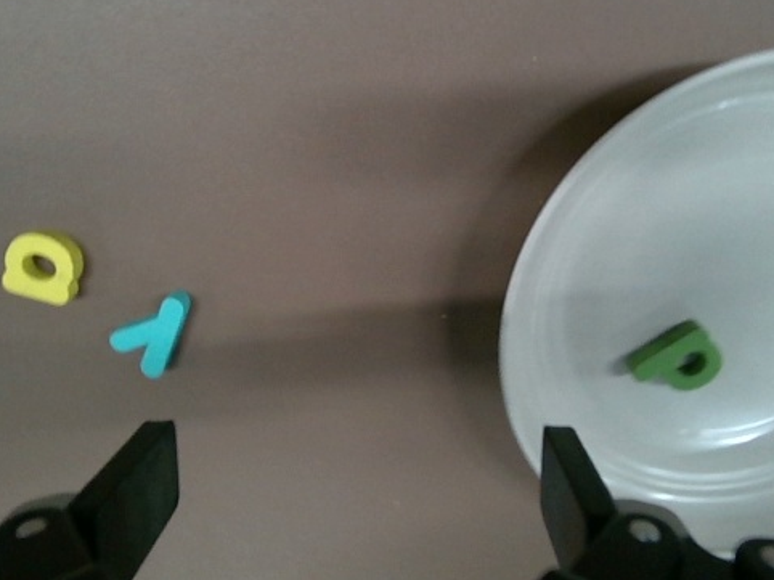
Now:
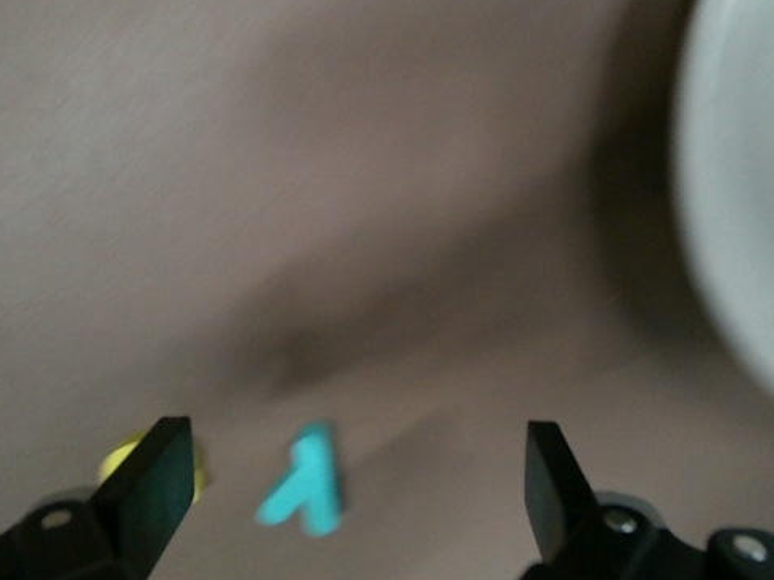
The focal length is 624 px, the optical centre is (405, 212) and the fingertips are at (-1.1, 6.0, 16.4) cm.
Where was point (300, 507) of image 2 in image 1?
[142, 348]
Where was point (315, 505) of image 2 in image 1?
[154, 351]
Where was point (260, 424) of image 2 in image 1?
[145, 272]
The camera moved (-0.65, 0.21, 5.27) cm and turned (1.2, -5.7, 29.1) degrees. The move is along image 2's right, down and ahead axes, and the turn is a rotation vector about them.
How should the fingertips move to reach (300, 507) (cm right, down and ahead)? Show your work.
In image 1: (142, 348)
Lens distortion: small
Corrected for the turn = (142, 348) rotated by (-1.2, 5.7, -29.1) degrees = (307, 450)
Parallax in y = 450 − 507 = -57 px
Pixels from centre = 450 − 212 = 238 px
Depth = (focal length × move down − pixels from centre × move ahead) / parallax = (624 × 0.21 − 238 × 5.27) / (-57) = (131.04 − 1254.26) / (-57) = -1123.22 / (-57) = 19.7 cm
Right of the camera = (x − centre x) × depth / focal length = (300 − 405) × 19.7 / 624 = -3.3 cm
Down from the camera = (y − centre y) × depth / focal length = (507 − 212) × 19.7 / 624 = 9.3 cm
From the fingertips = (right, down, depth) − fingertips = (-3.3, 9.3, 19.7) − (-1.1, 6.0, 16.4) = (-2.2, 3.3, 3.3) cm
Would the fingertips close on that exact spot? no
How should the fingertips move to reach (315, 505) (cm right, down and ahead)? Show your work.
In image 1: (154, 351)
Lens distortion: small
Corrected for the turn = (154, 351) rotated by (-1.2, 5.7, -29.1) degrees = (319, 448)
Parallax in y = 448 − 505 = -57 px
Pixels from centre = 448 − 212 = 236 px
Depth = (focal length × move down − pixels from centre × move ahead) / parallax = (624 × 0.21 − 236 × 5.27) / (-57) = (131.04 − 1243.72) / (-57) = -1112.68 / (-57) = 19.5 cm
Right of the camera = (x − centre x) × depth / focal length = (315 − 405) × 19.5 / 624 = -2.8 cm
Down from the camera = (y − centre y) × depth / focal length = (505 − 212) × 19.5 / 624 = 9.2 cm
From the fingertips = (right, down, depth) − fingertips = (-2.8, 9.2, 19.5) − (-1.1, 6.0, 16.4) = (-1.7, 3.2, 3.1) cm
Would the fingertips close on that exact spot? no
